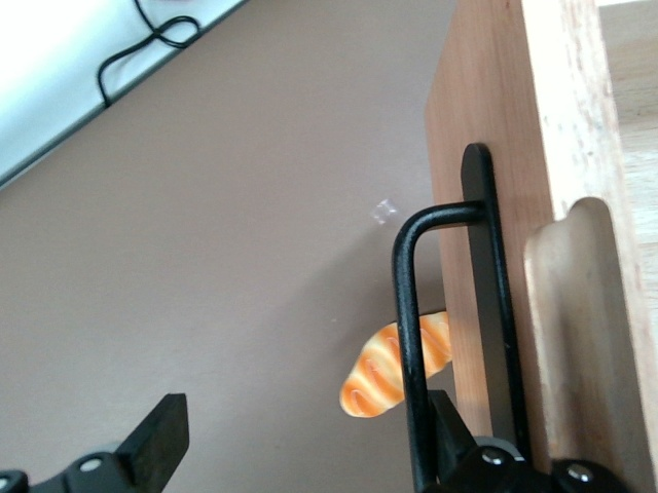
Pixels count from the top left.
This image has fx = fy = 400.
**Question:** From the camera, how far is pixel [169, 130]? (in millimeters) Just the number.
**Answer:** 423

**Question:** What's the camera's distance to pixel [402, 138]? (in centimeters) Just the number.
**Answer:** 40.2

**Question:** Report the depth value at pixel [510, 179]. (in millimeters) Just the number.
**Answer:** 125

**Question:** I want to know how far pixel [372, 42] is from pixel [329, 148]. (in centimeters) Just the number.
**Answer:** 12.2

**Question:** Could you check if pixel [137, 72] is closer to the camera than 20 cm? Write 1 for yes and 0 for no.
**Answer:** 0

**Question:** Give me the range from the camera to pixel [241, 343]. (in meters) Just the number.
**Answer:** 0.394

